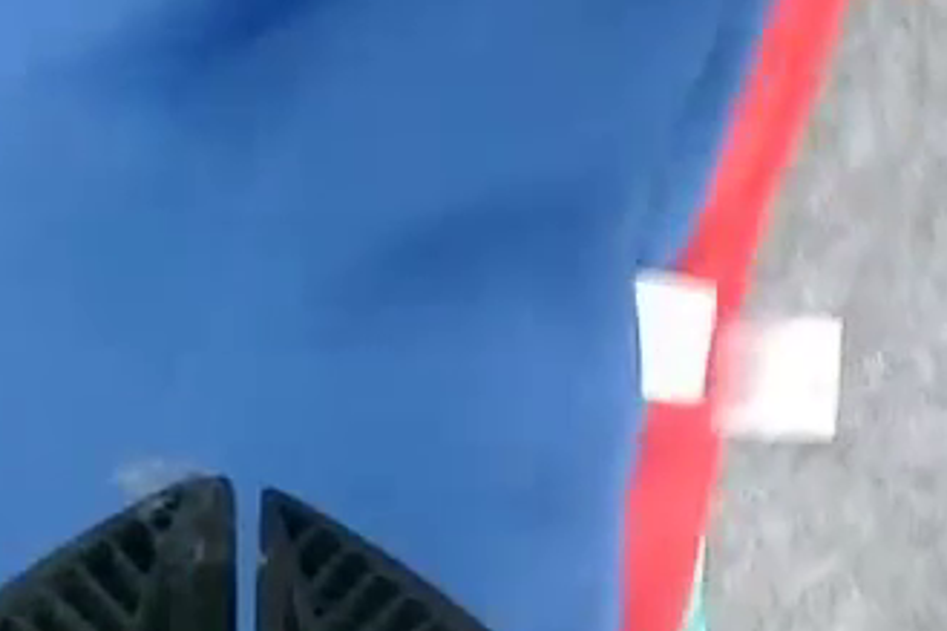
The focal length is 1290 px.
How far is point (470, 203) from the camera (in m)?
0.189
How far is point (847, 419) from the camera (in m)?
0.229
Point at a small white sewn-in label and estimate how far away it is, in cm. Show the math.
Location: (778, 364)
Edge pixels: (778, 438), (782, 317)
Apparent span = sqrt((782 - 778)^2 + (438 - 317)^2) = 121 px
Physical span ≈ 2.1 cm
Depth = focal length * physical span / apparent span = 1290 * 2.1 / 121 = 22.4 cm
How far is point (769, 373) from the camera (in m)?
0.223
